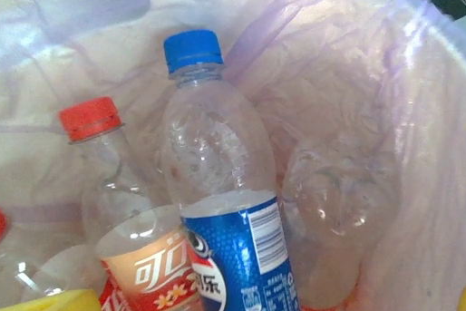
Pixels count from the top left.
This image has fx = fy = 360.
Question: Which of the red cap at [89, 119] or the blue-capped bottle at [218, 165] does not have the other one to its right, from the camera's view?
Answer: the blue-capped bottle

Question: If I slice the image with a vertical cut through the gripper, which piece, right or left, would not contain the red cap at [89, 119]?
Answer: right

